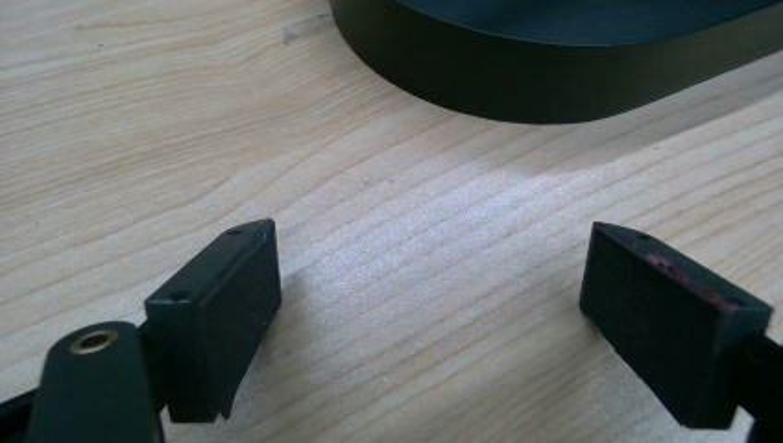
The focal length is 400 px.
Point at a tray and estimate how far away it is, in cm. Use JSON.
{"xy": [553, 83], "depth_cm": 12.2}
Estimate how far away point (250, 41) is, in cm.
15.5
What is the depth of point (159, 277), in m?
0.111
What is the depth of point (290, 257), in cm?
11.4
